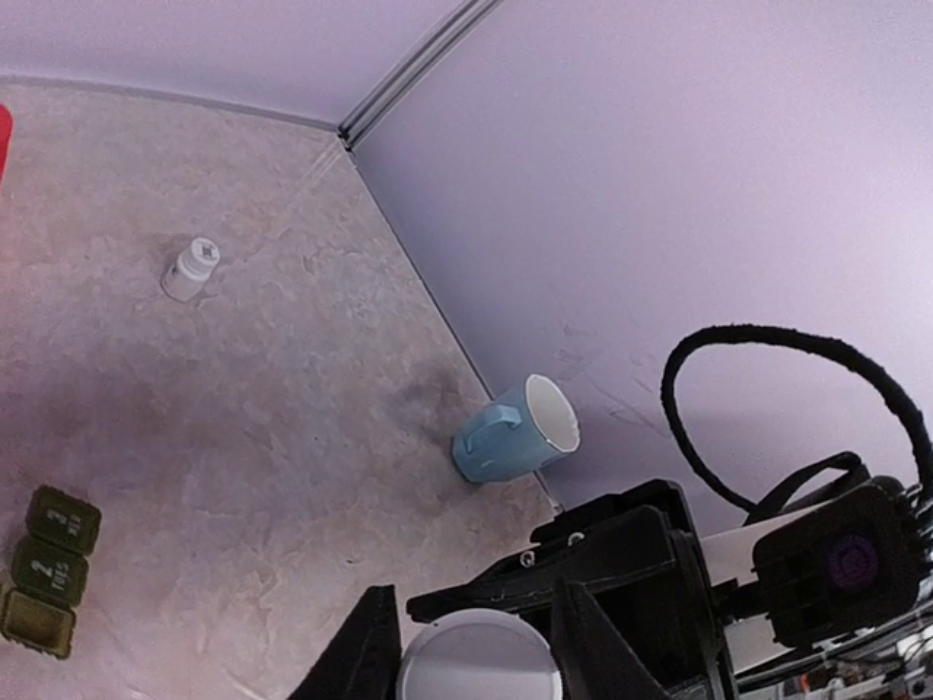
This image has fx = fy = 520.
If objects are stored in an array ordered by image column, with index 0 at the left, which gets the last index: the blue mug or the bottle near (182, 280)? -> The blue mug.
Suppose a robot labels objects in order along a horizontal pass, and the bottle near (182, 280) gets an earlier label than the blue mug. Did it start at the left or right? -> Left.
